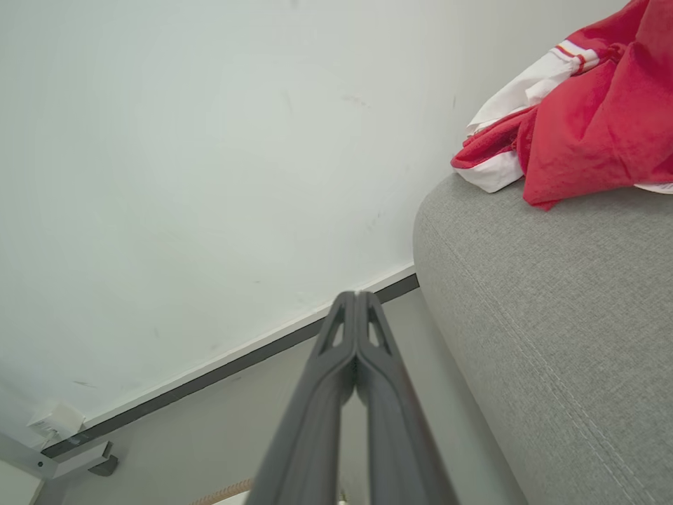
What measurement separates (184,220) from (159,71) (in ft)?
0.835

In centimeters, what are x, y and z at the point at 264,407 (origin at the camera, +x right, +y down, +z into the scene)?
(-16.4, 34.8, 75.0)

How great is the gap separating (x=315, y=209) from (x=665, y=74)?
55.7cm

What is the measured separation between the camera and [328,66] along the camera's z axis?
0.580m

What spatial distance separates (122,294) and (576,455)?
2.745ft

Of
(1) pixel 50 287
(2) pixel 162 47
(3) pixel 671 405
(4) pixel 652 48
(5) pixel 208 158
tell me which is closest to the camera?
(3) pixel 671 405

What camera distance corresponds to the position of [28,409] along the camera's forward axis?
898 mm

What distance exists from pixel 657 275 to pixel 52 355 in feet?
3.610

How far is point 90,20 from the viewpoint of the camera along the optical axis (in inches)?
20.67

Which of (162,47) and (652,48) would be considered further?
(162,47)

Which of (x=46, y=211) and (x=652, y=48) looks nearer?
(x=652, y=48)

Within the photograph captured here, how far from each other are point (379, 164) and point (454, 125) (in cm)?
15.6

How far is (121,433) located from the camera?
0.923 m

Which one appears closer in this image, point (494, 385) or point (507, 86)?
point (494, 385)

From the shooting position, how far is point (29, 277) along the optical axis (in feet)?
2.347

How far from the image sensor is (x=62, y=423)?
0.874 metres

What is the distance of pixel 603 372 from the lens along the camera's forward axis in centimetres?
17.3

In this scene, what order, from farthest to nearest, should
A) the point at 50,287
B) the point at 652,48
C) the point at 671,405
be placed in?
1. the point at 50,287
2. the point at 652,48
3. the point at 671,405

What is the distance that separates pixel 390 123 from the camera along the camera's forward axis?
0.630 metres

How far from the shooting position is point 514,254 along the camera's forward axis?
0.267 m

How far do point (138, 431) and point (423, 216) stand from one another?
0.954m

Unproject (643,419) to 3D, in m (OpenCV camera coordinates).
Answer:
(0.152, 0.082, 0.148)

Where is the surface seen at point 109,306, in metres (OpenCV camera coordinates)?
(-0.500, 0.119, 0.766)
